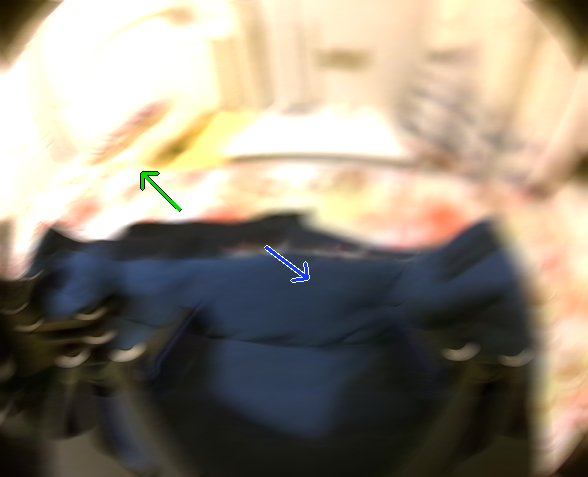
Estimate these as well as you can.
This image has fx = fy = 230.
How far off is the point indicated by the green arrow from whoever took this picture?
32.2 centimetres
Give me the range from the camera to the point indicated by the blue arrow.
11.7 centimetres
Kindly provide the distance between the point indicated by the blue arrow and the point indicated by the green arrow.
37.5 centimetres
